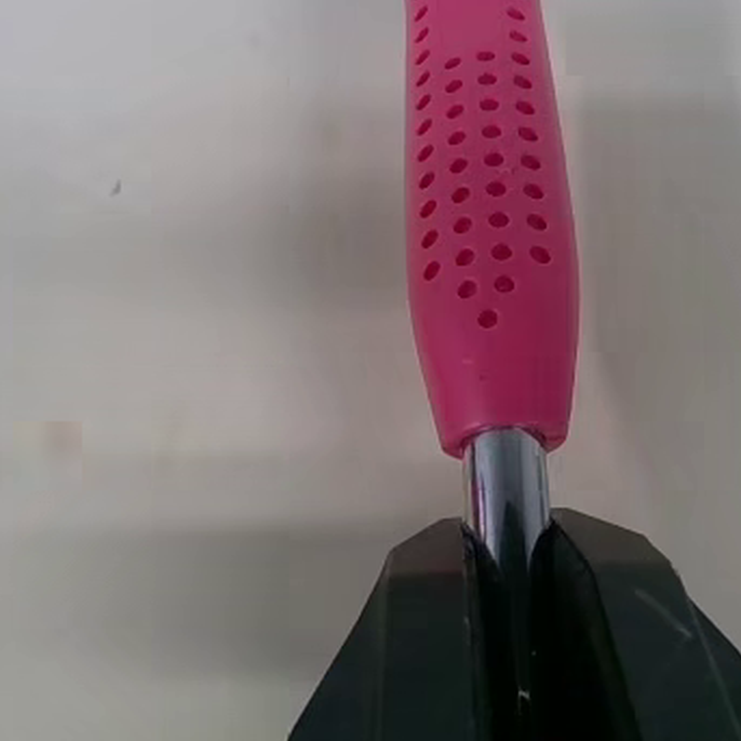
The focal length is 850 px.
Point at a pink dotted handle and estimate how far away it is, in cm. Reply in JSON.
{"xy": [493, 245], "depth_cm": 10.2}
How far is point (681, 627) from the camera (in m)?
0.07
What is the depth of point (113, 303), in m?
0.13
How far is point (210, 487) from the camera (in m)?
0.12
